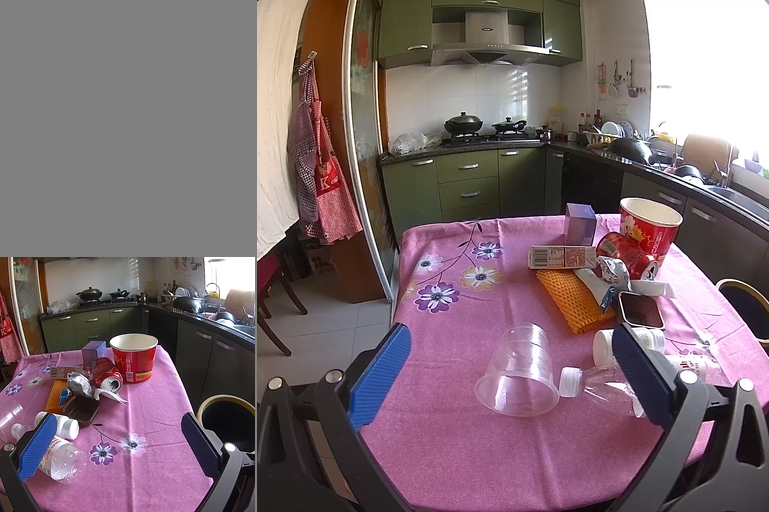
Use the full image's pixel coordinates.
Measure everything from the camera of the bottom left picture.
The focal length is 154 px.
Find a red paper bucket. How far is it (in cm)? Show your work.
Position in the image: (134, 357)
Edges: (113, 356), (154, 360)
Size in the image = sqrt((154 - 113)^2 + (360 - 356)^2) = 41 px
Real size ≈ 10.7 cm
Distance = focal length * real size / size in the image = 154 * 10.7 / 41 = 40.2 cm
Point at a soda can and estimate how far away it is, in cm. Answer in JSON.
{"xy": [107, 374], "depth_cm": 36.2}
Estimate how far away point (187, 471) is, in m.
0.190
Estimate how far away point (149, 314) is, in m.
1.556
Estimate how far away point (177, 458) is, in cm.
21.6
